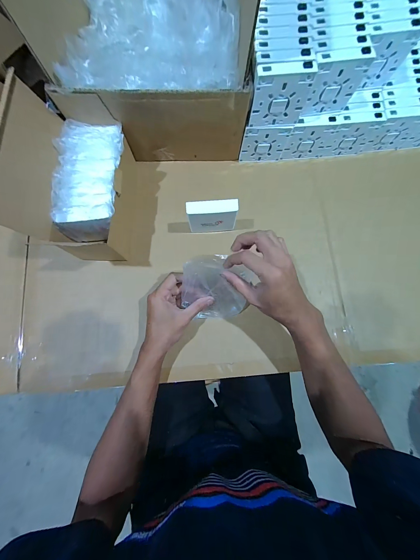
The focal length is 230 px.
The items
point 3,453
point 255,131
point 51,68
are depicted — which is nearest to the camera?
point 51,68

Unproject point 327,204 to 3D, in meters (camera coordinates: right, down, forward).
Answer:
(0.242, -0.156, 0.468)

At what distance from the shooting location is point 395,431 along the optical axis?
1.13m

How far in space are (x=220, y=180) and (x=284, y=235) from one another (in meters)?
0.18

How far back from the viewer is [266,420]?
1.405 feet

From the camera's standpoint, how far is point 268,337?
40.4 cm

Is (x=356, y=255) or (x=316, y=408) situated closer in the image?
(x=316, y=408)

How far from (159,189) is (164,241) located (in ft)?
0.38

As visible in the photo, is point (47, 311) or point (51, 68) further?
point (47, 311)

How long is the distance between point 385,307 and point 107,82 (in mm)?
591

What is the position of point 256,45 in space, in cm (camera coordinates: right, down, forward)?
(6.7, -33.6, 32.6)

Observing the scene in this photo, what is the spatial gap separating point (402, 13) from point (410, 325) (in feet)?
1.62

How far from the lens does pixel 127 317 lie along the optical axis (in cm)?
42.4

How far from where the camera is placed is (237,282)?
32.0cm

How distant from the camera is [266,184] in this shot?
18.31 inches

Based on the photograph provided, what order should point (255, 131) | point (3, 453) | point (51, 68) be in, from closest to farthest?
point (51, 68) < point (255, 131) < point (3, 453)

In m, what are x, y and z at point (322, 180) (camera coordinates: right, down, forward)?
(0.240, -0.213, 0.485)

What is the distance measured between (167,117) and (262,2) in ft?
0.69

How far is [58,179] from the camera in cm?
35.7

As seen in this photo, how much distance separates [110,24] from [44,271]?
0.43 metres

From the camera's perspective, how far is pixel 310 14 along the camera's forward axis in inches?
13.29

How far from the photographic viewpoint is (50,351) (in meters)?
0.41

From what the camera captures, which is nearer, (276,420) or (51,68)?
(51,68)
